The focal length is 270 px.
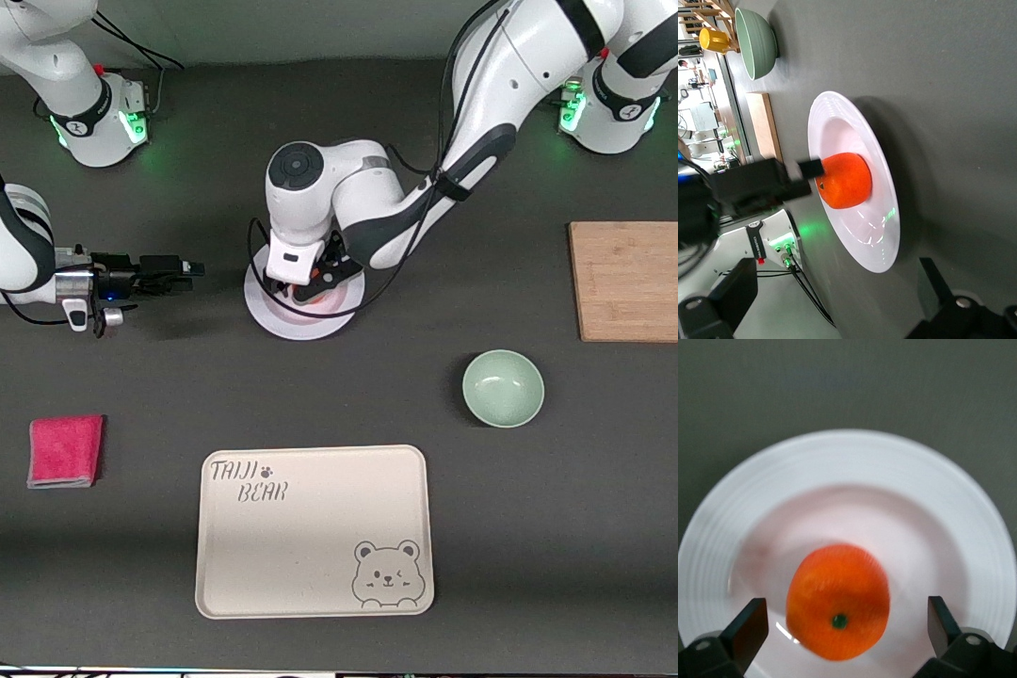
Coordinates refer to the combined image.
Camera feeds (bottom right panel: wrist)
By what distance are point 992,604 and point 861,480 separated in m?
0.125

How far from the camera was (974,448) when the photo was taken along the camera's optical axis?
0.189 meters

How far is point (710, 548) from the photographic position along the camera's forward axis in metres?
0.171

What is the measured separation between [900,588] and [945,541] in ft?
0.163

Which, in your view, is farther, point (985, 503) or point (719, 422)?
point (719, 422)

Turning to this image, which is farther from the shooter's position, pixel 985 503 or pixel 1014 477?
pixel 1014 477

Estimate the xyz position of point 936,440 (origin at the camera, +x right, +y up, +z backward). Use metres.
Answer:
(0.063, 0.048, -0.189)

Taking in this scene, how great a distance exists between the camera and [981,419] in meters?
0.186

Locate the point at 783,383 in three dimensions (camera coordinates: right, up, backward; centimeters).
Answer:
(-4.3, 8.3, -18.5)

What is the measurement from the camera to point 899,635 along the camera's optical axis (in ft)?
0.671

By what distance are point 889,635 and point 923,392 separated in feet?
0.586

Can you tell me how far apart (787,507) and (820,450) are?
42 millimetres

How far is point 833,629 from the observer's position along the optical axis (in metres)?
0.153

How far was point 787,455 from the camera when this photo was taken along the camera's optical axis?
0.161m

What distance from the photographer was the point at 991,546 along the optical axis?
0.173 m

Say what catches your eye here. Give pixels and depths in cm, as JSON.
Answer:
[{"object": "orange", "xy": [839, 601], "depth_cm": 15.2}]

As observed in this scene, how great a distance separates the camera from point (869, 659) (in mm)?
207
